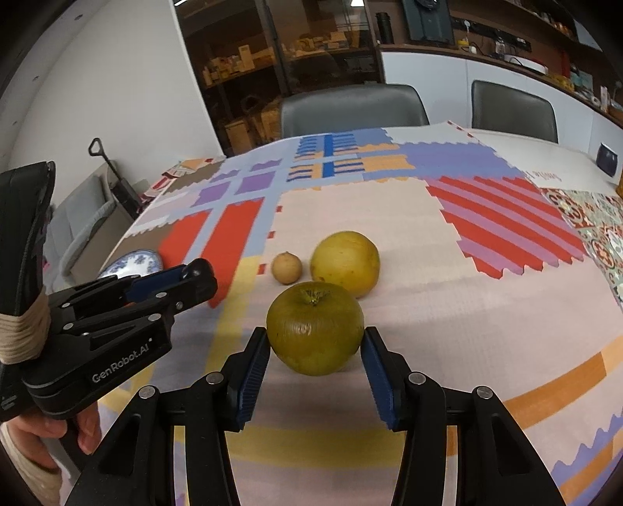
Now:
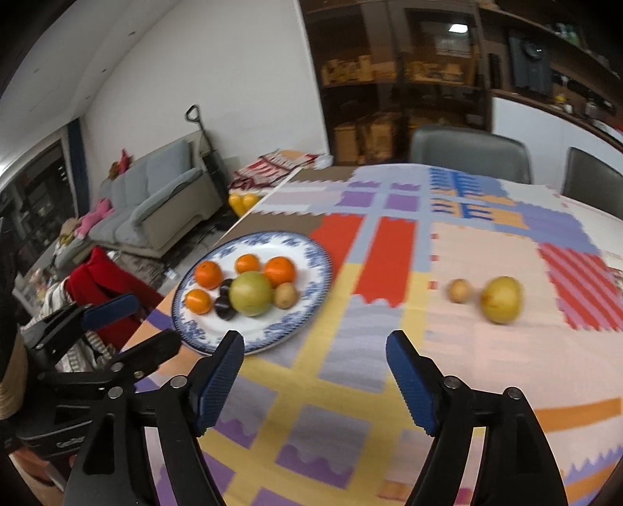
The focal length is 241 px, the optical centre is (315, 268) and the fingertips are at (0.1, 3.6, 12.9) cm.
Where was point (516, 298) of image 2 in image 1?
[360, 259]
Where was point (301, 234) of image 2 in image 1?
[148, 249]
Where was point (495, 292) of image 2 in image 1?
[319, 258]
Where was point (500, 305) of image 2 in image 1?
[329, 274]
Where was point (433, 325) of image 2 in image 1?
[251, 319]
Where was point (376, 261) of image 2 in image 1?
[208, 257]
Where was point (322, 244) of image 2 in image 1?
[163, 253]
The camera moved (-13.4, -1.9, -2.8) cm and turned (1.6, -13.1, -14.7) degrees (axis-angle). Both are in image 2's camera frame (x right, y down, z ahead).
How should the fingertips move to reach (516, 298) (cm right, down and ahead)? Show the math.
Same point in image 1: (360, 259)
Lens distortion: too large to triangulate
Depth by eye ≈ 16.9 cm
Right of the camera ≈ 19.2 cm
Down from the camera ≈ 2.9 cm
From the fingertips = (right, down, depth) - fingertips = (19.2, 2.9, 16.9) - (0.1, 3.6, 12.9) = (19.1, -0.7, 4.0) cm
Would the fingertips close on that exact spot? no
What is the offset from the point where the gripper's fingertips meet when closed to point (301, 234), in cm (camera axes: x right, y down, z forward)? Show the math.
Same point in image 1: (148, 249)
Lens distortion: too large to triangulate
Depth by eye ≈ 35.4 cm
Right of the camera = (x - centre x) * depth / focal length = (301 - 315) * 35.4 / 241 = -2.1 cm
Down from the camera = (y - centre y) * depth / focal length = (234 - 268) * 35.4 / 241 = -5.0 cm
From the fingertips = (right, down, depth) - fingertips = (-2.1, -5.0, 35.4) - (0.1, 3.6, 12.9) = (-2.2, -8.6, 22.5) cm
Would the fingertips close on that exact spot? no
